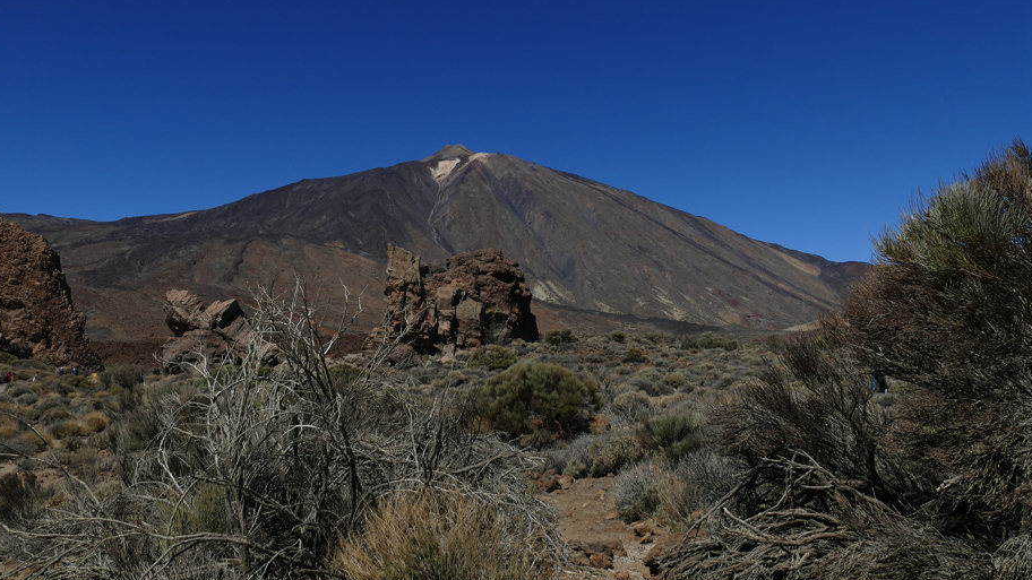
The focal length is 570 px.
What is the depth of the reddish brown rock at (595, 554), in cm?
427.7
